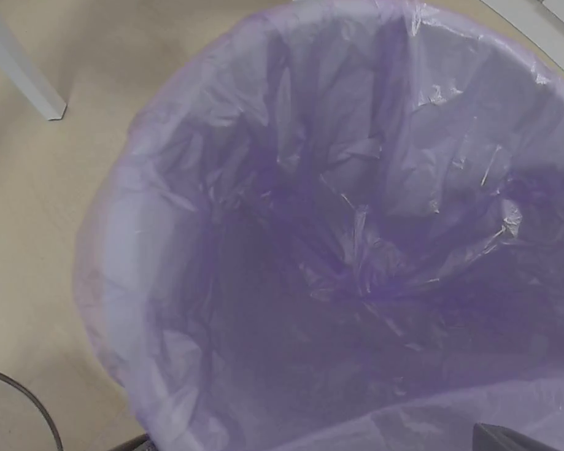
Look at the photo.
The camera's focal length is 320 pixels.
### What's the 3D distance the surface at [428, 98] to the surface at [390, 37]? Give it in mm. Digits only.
40

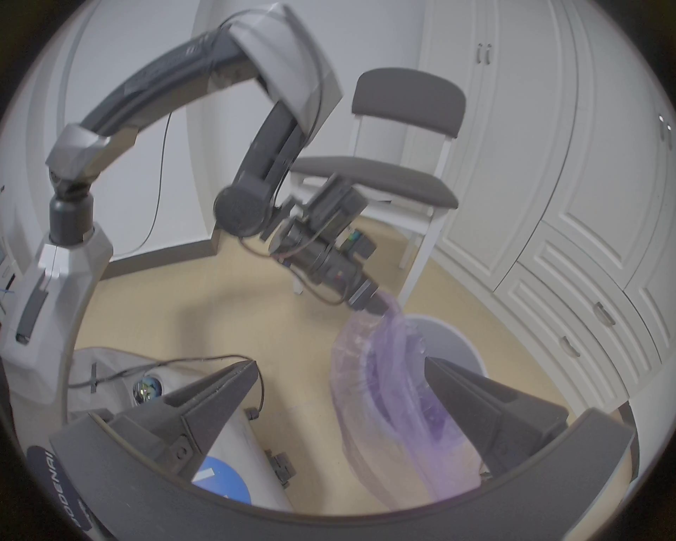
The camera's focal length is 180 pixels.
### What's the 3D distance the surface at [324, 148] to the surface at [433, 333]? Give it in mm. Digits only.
987

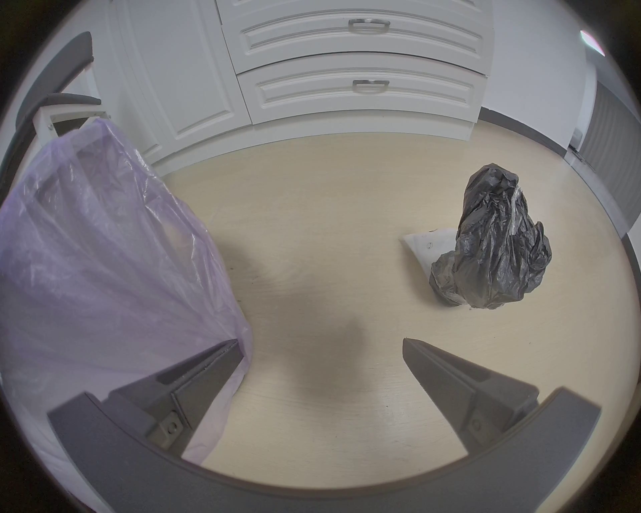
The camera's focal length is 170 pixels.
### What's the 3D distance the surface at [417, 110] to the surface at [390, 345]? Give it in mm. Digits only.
656

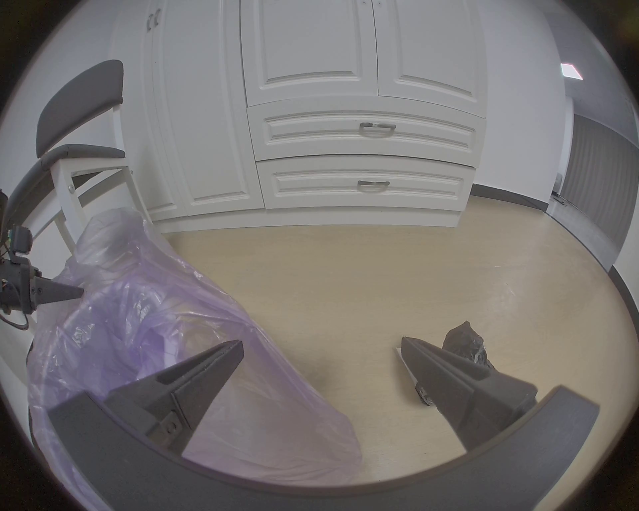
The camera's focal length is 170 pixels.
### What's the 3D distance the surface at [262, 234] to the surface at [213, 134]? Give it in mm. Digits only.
413

